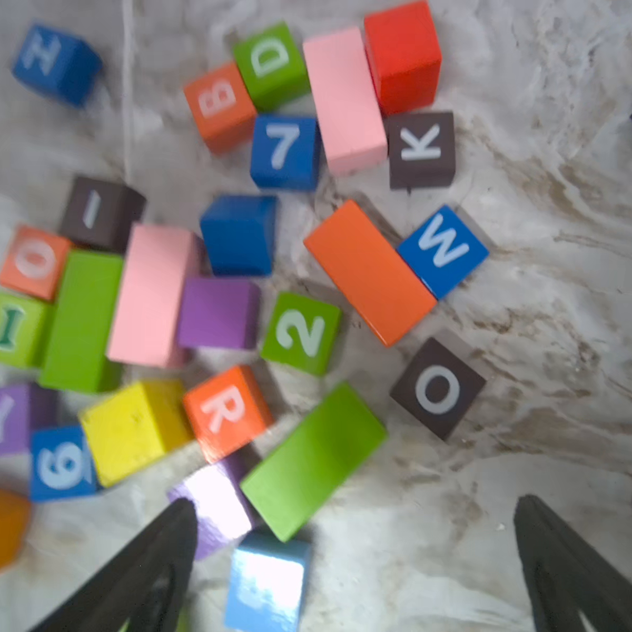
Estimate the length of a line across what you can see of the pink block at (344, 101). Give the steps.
True span ≈ 2.8 cm
Edges: (316, 107), (375, 95)
Span in the image = sqrt((375 - 316)^2 + (107 - 95)^2) = 60 px
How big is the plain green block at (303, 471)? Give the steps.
True span ≈ 6.0 cm
Edges: (260, 515), (367, 408)
Span in the image = sqrt((367 - 260)^2 + (515 - 408)^2) = 151 px
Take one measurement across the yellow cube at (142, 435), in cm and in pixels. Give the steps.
True span ≈ 3.0 cm
Edges: (117, 391), (156, 460)
Span in the image = sqrt((156 - 117)^2 + (460 - 391)^2) = 79 px
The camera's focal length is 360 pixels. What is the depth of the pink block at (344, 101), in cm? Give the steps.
Distance = focal length * true span / span in the image = 360 * 2.8 / 60 = 16.8 cm
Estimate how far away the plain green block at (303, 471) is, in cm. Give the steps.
Distance = focal length * true span / span in the image = 360 * 6.0 / 151 = 14.3 cm
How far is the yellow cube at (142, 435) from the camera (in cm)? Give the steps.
Distance = focal length * true span / span in the image = 360 * 3.0 / 79 = 13.7 cm
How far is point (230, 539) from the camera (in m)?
0.14
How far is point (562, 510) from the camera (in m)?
0.15
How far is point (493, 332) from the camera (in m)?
0.16
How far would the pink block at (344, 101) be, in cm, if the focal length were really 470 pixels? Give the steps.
Distance = focal length * true span / span in the image = 470 * 2.8 / 60 = 21.9 cm
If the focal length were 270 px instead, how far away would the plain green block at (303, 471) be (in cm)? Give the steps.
Distance = focal length * true span / span in the image = 270 * 6.0 / 151 = 10.7 cm
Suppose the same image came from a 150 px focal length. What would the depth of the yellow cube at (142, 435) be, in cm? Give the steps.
Distance = focal length * true span / span in the image = 150 * 3.0 / 79 = 5.7 cm
